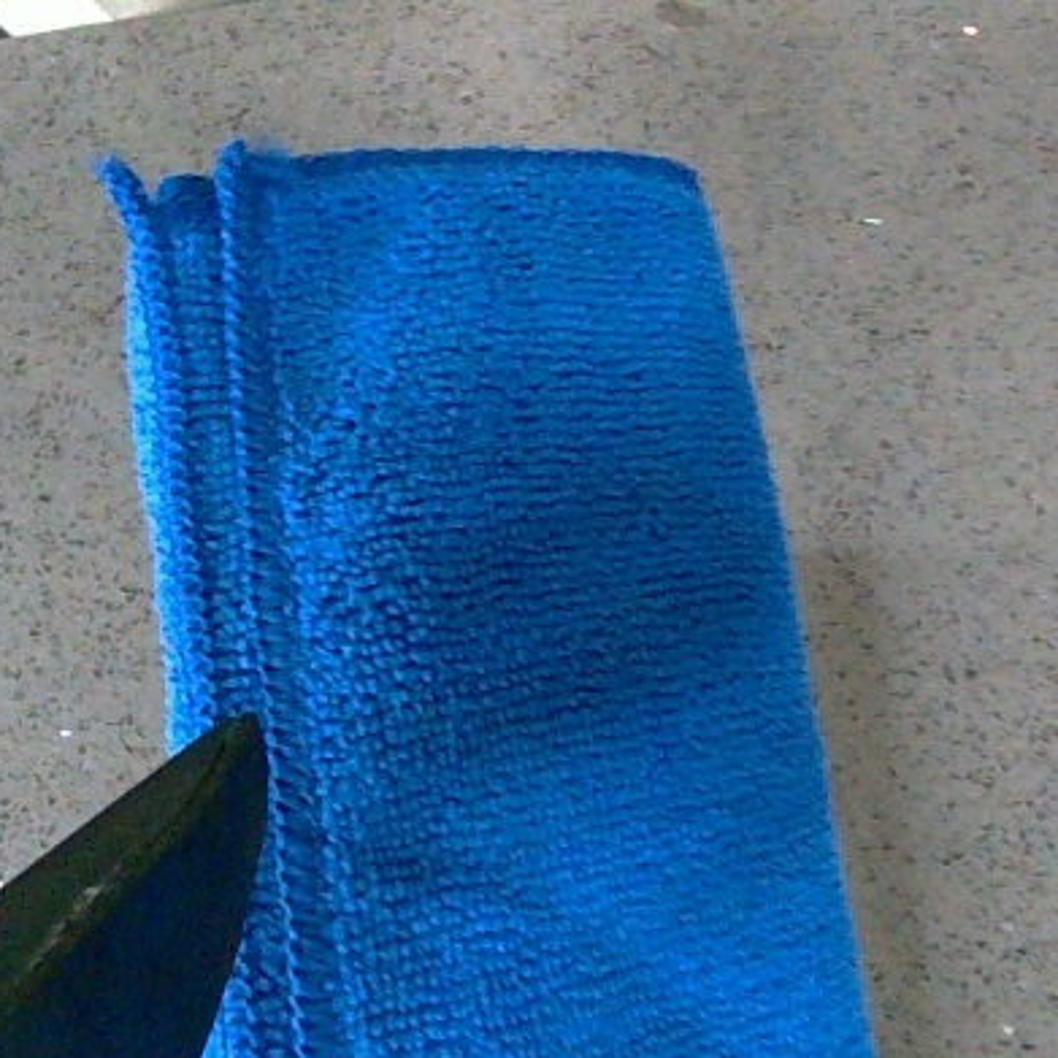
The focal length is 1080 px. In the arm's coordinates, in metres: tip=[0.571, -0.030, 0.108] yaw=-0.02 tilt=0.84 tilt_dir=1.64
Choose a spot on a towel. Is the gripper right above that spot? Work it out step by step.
Towel: at (499, 685)
Going straight down, the gripper lands at: (685, 797)
Offset right in the image ≈ -0.023 m
Offset up in the image ≈ 0.013 m
Image right, in the arm's axes = (cos(yaw), sin(yaw)) = (cos(-0.02), sin(-0.02)) = (1.000, -0.020)
Image up, in the arm's axes = (-sin(yaw), cos(yaw)) = (0.020, 1.000)
Move = offset right * image right + offset up * image up = -0.023 * (1.000, -0.020) + 0.013 * (0.020, 1.000) = (-0.023, 0.013) m
Target = tip + move = (0.571, -0.030) + (-0.023, 0.013) = (0.548, -0.017) m
Distance to move = sqrt((-0.023)^2 + 0.013^2) = 0.026 m
Lined up (within 0.02 m)? 0.026 >= 0.02, so no
